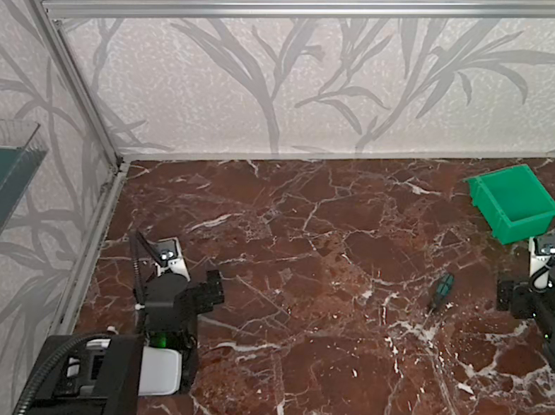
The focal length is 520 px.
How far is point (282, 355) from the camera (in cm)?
92.8
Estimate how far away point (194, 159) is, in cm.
124.5
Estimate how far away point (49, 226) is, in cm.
102.7
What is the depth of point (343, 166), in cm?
122.4
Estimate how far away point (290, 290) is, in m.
1.012
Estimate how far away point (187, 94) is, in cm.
114.2
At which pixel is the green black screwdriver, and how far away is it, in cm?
(447, 285), 99.7 cm
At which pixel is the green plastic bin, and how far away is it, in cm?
(512, 202), 105.2 cm
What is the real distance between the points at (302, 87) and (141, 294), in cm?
54.8
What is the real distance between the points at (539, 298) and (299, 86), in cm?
65.1
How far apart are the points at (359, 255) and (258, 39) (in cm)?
48.2
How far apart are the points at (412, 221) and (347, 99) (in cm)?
30.6
